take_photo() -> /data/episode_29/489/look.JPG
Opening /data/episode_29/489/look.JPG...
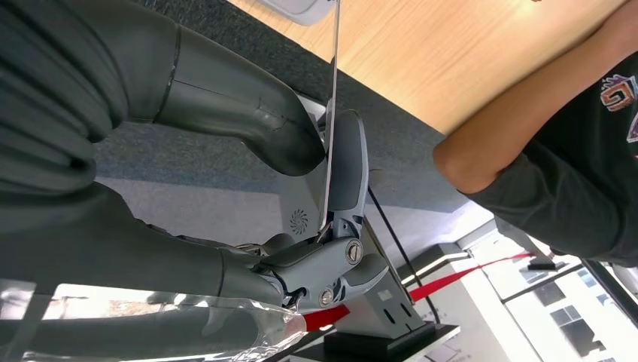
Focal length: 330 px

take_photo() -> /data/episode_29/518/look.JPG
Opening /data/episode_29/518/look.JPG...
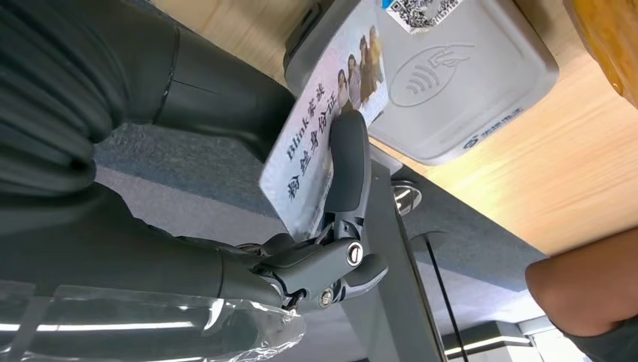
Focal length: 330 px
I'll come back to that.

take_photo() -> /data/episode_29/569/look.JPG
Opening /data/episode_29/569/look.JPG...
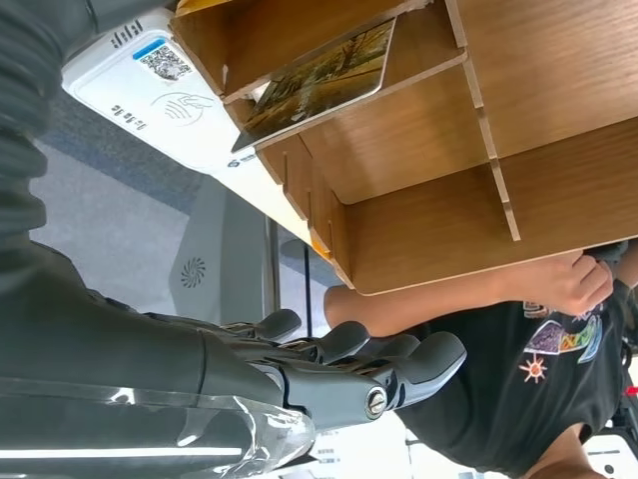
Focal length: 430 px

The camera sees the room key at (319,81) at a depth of 4.9 in.
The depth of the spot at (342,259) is 8.8 in.
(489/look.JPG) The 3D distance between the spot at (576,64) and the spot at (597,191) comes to 8.2 in.
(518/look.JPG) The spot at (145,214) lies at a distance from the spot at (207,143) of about 18.8 in.
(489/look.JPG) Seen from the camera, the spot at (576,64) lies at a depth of 16.7 in.
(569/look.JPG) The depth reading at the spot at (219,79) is 6.2 in.
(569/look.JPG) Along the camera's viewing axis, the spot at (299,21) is 5.9 in out.
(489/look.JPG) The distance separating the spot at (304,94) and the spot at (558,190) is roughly 38.3 in.
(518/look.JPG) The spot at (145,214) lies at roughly 51.6 in from the camera.
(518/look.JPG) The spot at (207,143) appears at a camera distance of 42.6 in.
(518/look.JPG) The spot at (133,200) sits 48.4 in from the camera.
